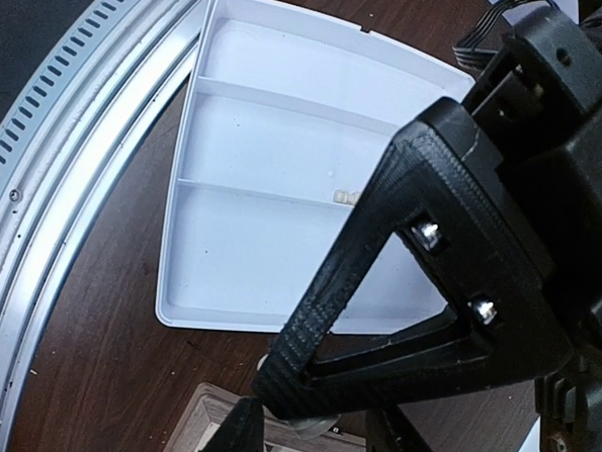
Checking the spot at pixel <173, 79> against the spot at pixel <396, 72>, the one with less depth is the spot at pixel <173, 79>.
Between the spot at pixel <61, 206> and the spot at pixel <346, 78>, the one more in the foreground is the spot at pixel <61, 206>.
The distance from the camera to the spot at pixel <97, 43> is 24 cm.
